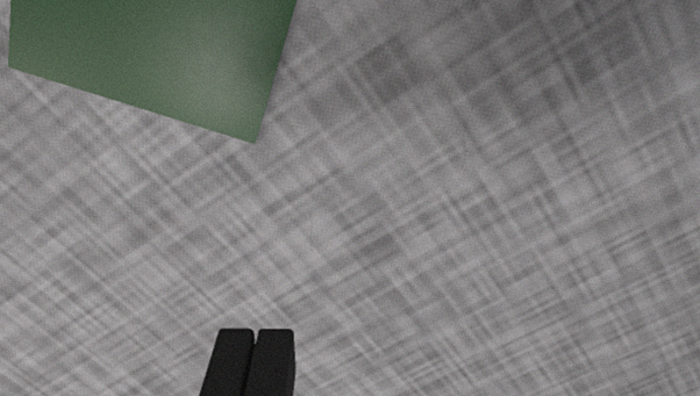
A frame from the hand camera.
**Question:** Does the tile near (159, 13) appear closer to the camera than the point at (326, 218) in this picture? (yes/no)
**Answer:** yes

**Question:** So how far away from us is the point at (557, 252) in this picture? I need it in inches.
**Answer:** 10.3in

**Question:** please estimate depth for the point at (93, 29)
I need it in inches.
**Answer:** 8.1in

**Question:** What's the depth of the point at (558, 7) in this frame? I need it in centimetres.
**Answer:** 20.7cm

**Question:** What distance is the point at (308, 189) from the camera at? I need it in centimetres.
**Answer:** 24.4cm

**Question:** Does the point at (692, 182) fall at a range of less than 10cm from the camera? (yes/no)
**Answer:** no

